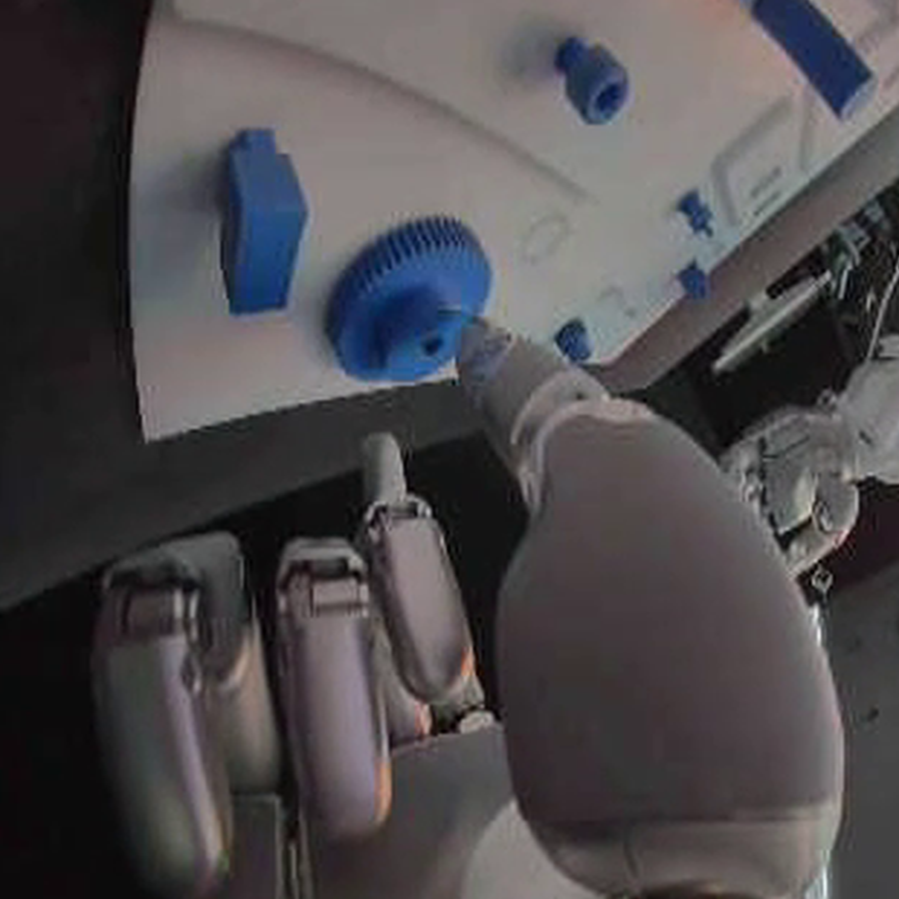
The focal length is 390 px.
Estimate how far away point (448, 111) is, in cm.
8.3
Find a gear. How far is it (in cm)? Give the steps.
Position in the image: (407, 300)
Edges: (361, 377), (453, 220)
Apparent span = √((453 − 361)² + (377 − 220)²) = 182 px
Actual span ≈ 5.5 cm
Distance = focal length × actual span ÷ apparent span = 390 × 5.5 ÷ 182 = 11.8 cm
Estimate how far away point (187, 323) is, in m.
0.089
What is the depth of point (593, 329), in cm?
29.0
